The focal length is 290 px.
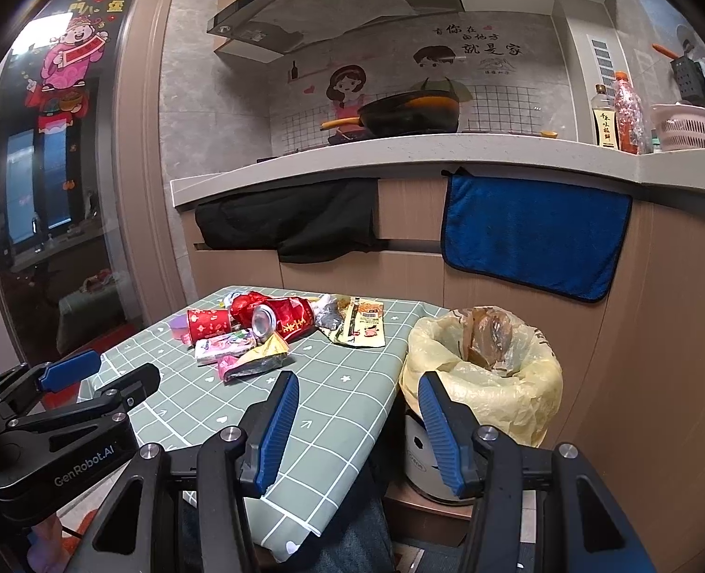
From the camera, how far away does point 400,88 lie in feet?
3.092

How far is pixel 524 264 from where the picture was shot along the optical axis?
0.473 metres

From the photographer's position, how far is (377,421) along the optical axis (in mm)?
317

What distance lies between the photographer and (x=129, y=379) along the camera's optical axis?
115 millimetres

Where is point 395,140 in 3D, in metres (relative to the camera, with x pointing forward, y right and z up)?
(0.494, 0.080, 0.277)

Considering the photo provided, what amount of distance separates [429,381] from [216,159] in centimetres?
125.6

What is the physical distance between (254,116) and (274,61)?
0.357m

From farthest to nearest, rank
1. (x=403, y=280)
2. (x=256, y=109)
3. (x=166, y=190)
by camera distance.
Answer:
(x=256, y=109) → (x=166, y=190) → (x=403, y=280)

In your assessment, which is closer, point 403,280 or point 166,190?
point 403,280

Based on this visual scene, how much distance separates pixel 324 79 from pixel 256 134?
0.414m

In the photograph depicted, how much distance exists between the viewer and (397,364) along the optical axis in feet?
1.344

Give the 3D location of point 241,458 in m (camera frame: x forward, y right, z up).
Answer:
(0.068, -0.033, -0.049)

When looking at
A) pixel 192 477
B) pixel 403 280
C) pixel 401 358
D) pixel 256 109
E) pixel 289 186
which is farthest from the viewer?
pixel 256 109

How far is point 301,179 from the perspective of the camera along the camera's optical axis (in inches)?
25.31

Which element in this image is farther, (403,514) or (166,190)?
(166,190)

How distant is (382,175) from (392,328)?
0.305 meters

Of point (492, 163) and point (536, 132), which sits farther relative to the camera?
point (536, 132)

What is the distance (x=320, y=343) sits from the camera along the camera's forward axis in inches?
18.95

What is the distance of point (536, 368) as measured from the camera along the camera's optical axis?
31.6cm

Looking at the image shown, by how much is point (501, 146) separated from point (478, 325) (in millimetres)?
312

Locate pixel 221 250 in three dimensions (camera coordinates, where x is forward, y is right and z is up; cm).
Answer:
(87.6, -43.0, 12.1)

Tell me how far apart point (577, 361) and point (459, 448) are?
0.613m

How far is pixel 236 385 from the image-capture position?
0.376 meters
